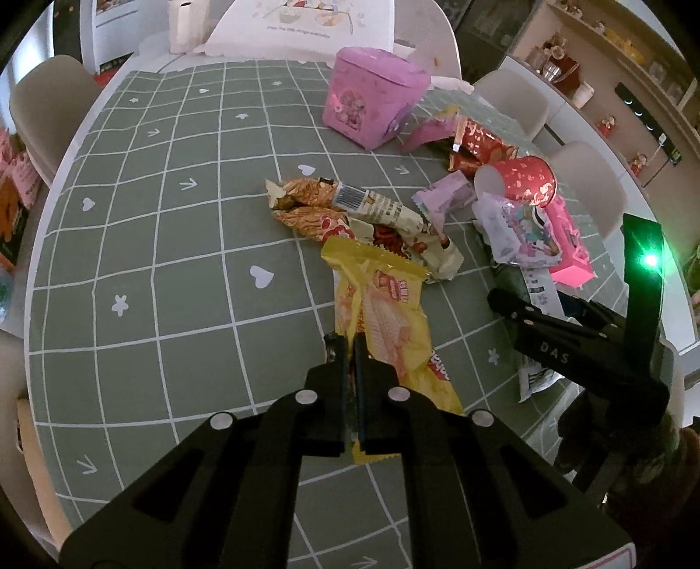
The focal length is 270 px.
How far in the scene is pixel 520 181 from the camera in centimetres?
21.7

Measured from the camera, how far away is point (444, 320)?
18.4cm

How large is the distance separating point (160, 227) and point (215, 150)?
90 mm

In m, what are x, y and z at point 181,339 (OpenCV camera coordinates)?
(-0.094, 0.034, 0.130)

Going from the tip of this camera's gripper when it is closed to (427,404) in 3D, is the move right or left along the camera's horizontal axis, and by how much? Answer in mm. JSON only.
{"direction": "right", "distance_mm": 25}

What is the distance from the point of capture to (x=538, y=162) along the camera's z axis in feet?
0.727

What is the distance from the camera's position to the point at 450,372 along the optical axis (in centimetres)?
16.7

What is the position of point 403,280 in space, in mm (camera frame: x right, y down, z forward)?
(34, 0, 163)

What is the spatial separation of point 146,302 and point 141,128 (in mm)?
209

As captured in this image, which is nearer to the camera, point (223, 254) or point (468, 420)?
point (468, 420)

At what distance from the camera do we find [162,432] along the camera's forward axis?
0.103 metres

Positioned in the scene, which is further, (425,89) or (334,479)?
(425,89)

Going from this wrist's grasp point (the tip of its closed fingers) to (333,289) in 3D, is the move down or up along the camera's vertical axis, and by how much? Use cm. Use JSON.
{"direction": "up", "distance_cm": 2.8}

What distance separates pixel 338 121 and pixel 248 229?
0.496 ft

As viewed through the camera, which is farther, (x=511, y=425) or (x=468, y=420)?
(x=511, y=425)

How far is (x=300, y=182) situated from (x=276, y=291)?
70 mm

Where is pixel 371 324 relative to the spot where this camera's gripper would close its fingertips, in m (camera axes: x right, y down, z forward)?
(0.013, -0.011, 0.011)

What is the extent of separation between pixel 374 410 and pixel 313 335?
83 mm

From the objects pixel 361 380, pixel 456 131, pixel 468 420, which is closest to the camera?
pixel 468 420

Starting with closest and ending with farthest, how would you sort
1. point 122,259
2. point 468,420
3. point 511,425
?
point 468,420, point 122,259, point 511,425

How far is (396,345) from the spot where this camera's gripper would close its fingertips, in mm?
29

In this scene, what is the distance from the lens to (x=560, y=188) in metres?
0.423

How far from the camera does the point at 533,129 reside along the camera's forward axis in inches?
30.34

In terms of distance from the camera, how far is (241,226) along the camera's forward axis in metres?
0.173

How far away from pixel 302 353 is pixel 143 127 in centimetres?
28.7

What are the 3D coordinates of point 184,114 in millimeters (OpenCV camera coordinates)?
(-177, -180, 212)

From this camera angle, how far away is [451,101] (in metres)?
0.425
